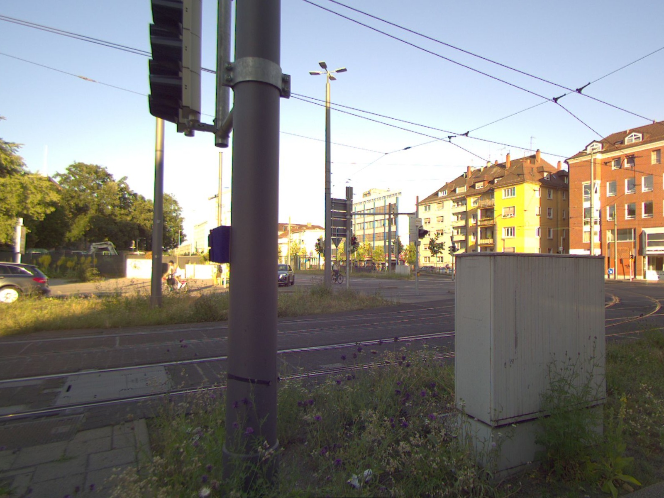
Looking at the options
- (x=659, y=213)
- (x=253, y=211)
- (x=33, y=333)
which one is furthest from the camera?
(x=659, y=213)

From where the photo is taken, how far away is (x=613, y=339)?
296 inches

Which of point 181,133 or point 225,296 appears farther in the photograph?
point 225,296

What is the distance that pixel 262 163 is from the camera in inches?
87.3

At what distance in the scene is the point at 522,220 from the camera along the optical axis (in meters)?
64.9

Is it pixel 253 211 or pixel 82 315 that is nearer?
pixel 253 211

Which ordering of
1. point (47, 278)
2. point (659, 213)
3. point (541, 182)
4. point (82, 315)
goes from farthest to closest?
point (541, 182) → point (659, 213) → point (47, 278) → point (82, 315)

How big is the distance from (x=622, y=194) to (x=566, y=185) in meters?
7.69

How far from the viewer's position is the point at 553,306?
9.06 ft

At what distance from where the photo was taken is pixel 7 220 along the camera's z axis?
48599mm

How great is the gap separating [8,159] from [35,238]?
691 inches

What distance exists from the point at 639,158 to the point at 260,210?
64265mm

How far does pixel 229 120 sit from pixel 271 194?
16.8 inches

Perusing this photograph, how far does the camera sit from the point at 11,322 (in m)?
8.79

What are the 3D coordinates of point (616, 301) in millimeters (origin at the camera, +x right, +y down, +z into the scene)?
(10566, 1889, 14581)

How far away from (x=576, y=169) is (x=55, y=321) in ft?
213

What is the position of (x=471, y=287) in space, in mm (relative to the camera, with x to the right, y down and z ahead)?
(932, 250, 2674)

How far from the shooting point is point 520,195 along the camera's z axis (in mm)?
65171

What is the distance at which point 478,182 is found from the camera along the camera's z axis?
77.7 m

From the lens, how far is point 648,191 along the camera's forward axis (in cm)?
5009

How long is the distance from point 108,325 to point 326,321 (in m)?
4.77

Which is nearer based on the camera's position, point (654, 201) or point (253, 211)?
point (253, 211)

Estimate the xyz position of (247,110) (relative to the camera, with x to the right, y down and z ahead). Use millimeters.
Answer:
(-440, -700, 2179)
